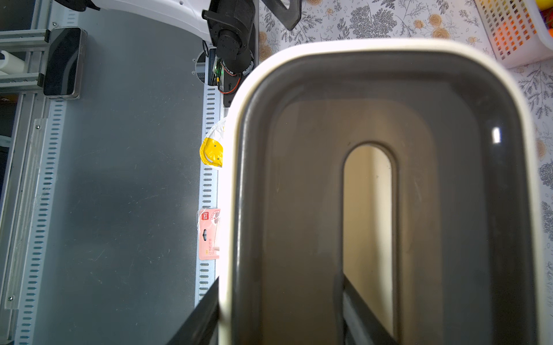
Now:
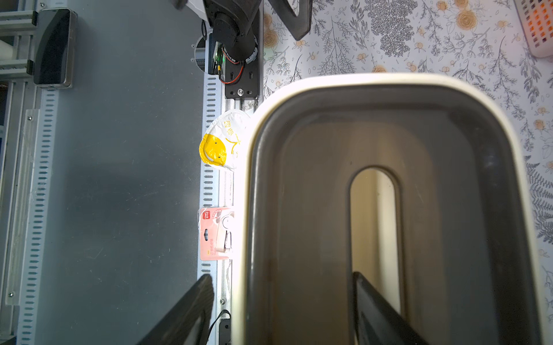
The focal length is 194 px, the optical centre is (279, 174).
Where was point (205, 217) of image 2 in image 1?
[204, 218]
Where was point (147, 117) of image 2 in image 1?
[150, 125]
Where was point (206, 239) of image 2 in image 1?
[204, 239]
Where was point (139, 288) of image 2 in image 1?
[138, 289]
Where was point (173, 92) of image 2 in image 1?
[175, 102]
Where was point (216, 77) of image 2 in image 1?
[215, 87]
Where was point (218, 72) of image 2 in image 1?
[217, 83]
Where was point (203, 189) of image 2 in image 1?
[202, 191]
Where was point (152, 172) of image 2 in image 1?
[154, 176]
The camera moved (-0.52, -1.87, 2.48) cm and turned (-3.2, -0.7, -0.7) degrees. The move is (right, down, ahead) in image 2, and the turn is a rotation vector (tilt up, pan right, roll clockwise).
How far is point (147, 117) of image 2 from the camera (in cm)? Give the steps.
In image 1: (150, 125)
Lens distortion: small
Without the rotation = (150, 125) rotated by (3.2, 0.7, 0.7) degrees = (152, 112)
Shift in x = 152 - 147 = 5 px, too small to triangulate
Depth ≈ 41.6 cm
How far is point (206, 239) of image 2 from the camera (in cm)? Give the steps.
In image 1: (204, 239)
Lens distortion: small
Without the rotation = (204, 239) rotated by (3.2, 0.7, 0.7) degrees = (207, 226)
Shift in y = 226 - 239 = -13 px
Pixels from centre = 226 - 174 = 52 px
Depth = (focal length · move down - pixels from centre · move ahead) / shift = (194 · (-1.87) - 52 · 2.48) / (-13) = (-362.78 - 128.96) / (-13) = -491.74 / (-13) = 37.8 cm
